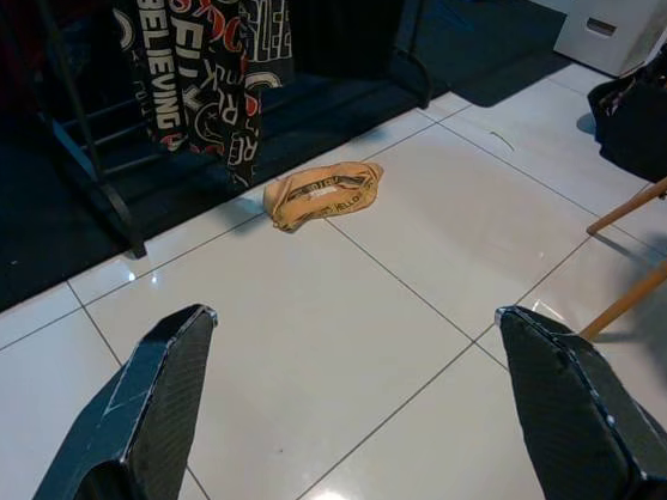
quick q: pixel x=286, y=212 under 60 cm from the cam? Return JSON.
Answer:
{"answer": false}
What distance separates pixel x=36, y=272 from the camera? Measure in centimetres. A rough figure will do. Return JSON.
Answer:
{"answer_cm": 101}
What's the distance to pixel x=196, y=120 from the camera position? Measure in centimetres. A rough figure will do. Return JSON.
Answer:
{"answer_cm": 105}
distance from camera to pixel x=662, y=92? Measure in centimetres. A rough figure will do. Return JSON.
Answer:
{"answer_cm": 129}
